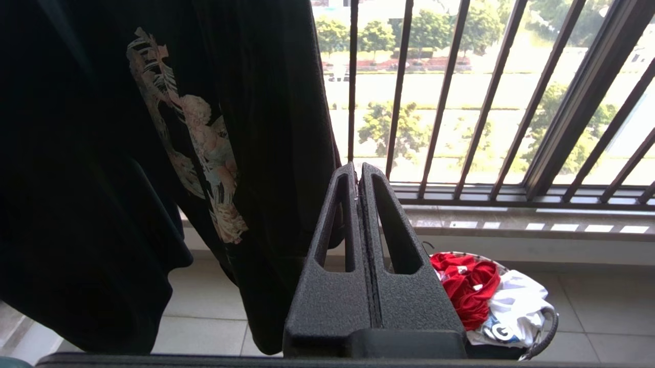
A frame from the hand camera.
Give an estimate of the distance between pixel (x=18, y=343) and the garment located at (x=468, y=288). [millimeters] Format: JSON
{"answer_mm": 1373}
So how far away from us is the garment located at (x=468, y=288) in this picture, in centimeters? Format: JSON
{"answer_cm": 85.3}
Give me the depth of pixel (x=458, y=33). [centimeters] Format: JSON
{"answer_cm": 80.3}
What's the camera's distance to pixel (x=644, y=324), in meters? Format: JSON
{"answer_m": 1.152}
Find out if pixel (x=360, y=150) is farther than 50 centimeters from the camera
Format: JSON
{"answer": true}
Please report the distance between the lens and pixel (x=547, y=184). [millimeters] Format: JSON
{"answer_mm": 1136}
